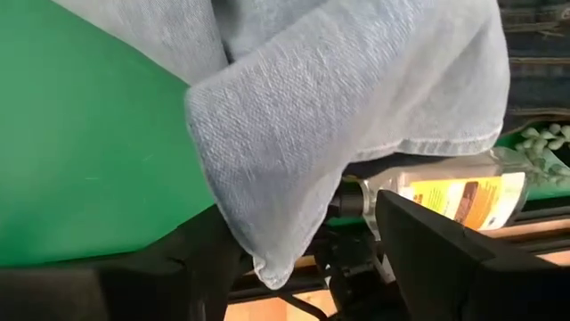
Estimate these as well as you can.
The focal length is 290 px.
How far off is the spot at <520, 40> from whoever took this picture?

184 millimetres

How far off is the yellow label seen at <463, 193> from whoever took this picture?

250 millimetres

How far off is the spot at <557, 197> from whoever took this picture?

327 millimetres

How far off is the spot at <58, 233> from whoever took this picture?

254 millimetres

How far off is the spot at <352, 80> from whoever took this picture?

85 millimetres

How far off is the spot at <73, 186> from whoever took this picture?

238 millimetres

